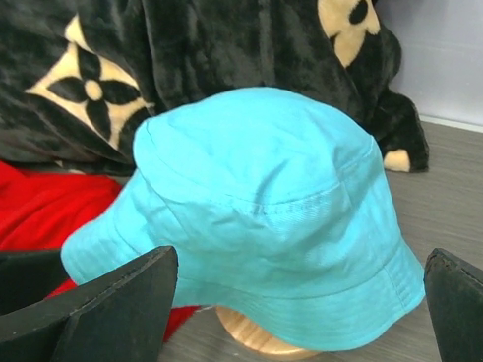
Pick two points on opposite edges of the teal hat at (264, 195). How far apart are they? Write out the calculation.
Physical span ~ 15.5 cm
Edges: (232, 309), (294, 93)
Apparent span = sqrt((294 - 232)**2 + (309 - 93)**2) = 225 px
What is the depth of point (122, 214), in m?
0.273
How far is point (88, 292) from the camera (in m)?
0.100
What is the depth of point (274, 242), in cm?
23.6
